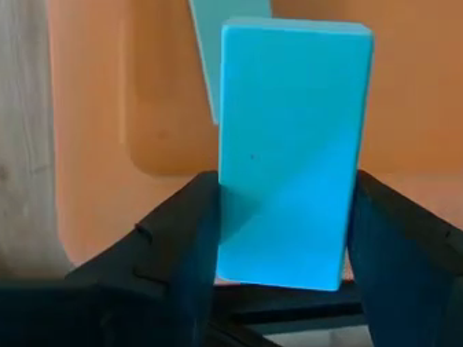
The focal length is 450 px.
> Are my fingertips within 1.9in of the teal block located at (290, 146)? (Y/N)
Y
